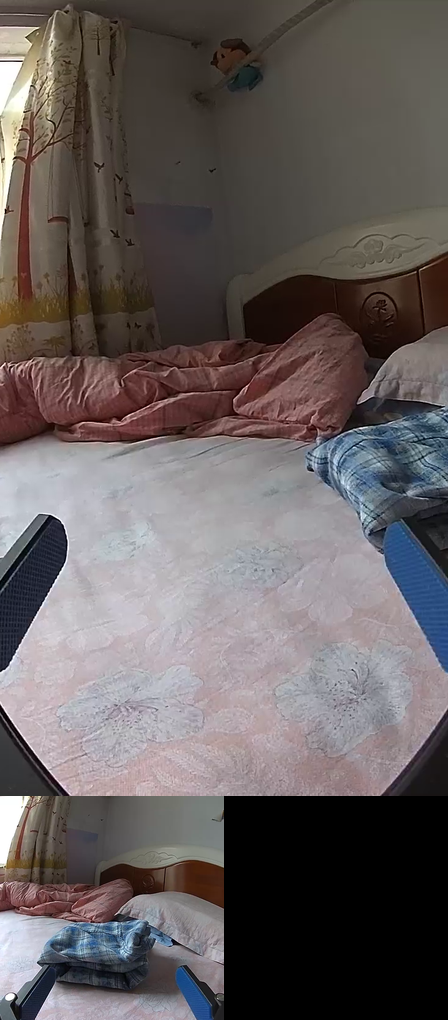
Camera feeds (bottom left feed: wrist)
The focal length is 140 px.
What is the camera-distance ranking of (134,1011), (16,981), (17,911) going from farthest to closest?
(17,911)
(16,981)
(134,1011)

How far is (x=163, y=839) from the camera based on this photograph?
0.972 m

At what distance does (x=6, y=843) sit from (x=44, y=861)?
595 millimetres

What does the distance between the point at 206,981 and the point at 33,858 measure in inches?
53.76

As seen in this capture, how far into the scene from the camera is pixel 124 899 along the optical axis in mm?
756

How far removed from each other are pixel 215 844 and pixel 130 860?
0.739 m

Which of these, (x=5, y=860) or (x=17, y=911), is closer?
(x=17, y=911)

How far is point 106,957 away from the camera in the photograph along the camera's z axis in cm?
22.5

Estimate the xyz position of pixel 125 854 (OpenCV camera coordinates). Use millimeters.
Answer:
(124, -500, 1287)

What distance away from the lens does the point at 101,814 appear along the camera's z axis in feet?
5.093

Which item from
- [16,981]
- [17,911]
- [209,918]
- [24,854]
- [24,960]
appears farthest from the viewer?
[24,854]

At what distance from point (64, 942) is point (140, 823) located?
128.9 centimetres

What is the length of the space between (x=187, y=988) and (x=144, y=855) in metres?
1.153

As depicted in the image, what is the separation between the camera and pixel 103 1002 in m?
0.184

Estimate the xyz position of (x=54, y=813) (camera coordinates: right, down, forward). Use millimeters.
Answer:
(-530, -891, 1064)

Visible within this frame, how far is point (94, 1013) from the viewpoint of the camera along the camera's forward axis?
0.160 meters

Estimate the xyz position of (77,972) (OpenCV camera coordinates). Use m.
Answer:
(-0.062, 0.111, 0.228)

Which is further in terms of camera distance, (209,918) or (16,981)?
(209,918)

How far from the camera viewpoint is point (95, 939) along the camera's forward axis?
0.872ft

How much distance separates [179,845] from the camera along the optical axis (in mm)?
860

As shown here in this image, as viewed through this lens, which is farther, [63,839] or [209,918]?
[63,839]

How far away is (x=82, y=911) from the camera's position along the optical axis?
721 millimetres

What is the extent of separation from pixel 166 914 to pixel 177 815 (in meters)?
0.896
